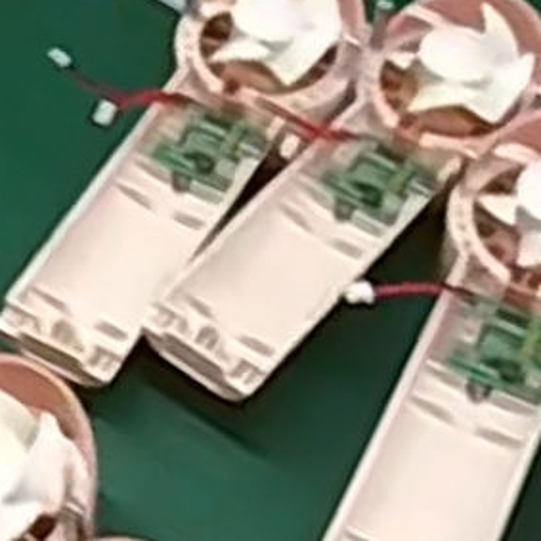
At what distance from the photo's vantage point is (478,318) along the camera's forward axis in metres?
0.44

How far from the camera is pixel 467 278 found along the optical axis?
0.46m

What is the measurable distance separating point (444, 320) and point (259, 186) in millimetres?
77

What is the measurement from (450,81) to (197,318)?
0.404ft

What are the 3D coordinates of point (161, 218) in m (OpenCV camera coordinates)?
(-0.036, -0.017, 0.470)

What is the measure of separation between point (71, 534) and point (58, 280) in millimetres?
99

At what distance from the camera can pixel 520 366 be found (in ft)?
1.41

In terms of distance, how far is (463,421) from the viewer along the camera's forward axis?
1.411ft

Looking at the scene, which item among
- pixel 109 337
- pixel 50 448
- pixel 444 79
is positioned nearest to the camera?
pixel 50 448

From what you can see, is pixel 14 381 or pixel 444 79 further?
pixel 444 79

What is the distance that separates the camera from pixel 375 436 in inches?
16.33

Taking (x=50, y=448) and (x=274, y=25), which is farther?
(x=274, y=25)

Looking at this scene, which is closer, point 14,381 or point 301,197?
point 14,381

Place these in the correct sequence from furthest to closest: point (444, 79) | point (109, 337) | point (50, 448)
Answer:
point (444, 79)
point (109, 337)
point (50, 448)

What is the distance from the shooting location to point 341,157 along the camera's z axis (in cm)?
47.1

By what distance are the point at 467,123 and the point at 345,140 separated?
0.137 ft

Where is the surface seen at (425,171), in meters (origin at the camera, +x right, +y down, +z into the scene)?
(0.051, -0.033, 0.474)

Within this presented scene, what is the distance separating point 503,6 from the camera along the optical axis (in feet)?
1.62

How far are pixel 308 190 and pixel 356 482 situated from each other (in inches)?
4.27

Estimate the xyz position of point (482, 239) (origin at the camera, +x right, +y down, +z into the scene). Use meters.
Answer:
(0.067, -0.010, 0.459)

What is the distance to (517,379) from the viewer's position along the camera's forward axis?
1.407 feet

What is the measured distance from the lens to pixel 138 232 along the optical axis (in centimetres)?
46.7

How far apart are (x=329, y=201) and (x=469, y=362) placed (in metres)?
0.07
